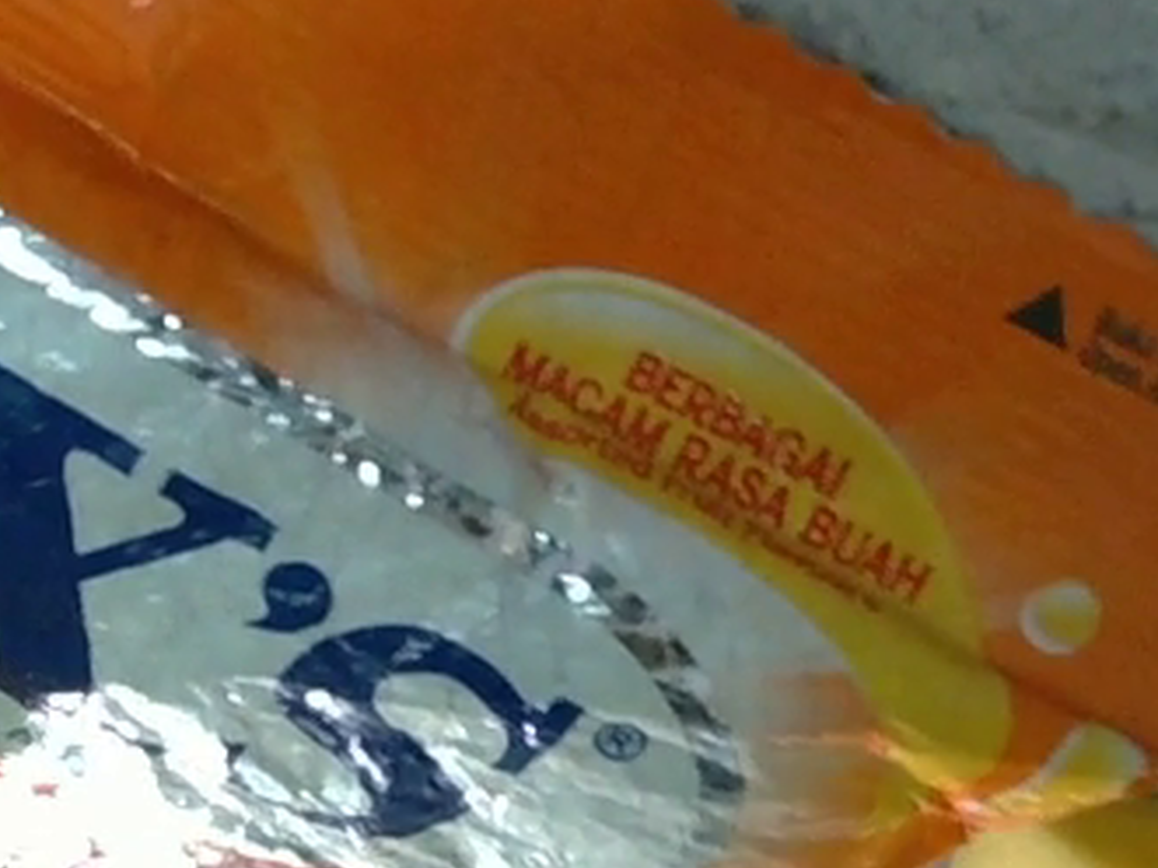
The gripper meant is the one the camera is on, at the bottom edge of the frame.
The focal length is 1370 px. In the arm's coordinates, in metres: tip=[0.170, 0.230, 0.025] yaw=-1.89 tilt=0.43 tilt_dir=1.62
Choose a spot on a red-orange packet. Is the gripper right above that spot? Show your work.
Red-orange packet: at (358, 295)
Where the gripper would land: (443, 848)
Gap right in the picture ≈ -0.002 m
Gap up in the picture ≈ 0.047 m
Picture right, in the arm's axes = (cos(yaw), sin(yaw)) = (cos(-1.89), sin(-1.89)) = (-0.314, -0.949)
Picture up, in the arm's axes = (-sin(yaw), cos(yaw)) = (0.949, -0.314)
Move = gap right × picture right + gap up × picture up = -0.002 × (-0.314, -0.949) + 0.047 × (0.949, -0.314) = (0.045, -0.013) m
Target = tip + move = (0.170, 0.230) + (0.045, -0.013) = (0.215, 0.217) m
Length of the move = √(0.045² + (-0.013)²) = 0.047 m
Lined up (within 0.02 m)? 0.047 ≥ 0.02, so no
